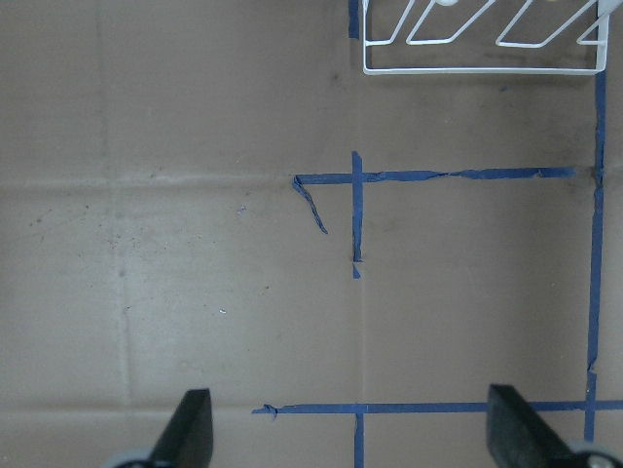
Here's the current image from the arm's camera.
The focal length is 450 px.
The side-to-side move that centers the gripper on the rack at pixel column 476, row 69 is 14.6 cm right.
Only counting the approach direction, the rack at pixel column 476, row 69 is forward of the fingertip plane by 30.3 cm.
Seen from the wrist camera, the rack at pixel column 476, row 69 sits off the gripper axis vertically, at 18.5 cm up.
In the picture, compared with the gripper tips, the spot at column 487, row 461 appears lower.
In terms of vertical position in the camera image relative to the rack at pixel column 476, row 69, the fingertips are further down.
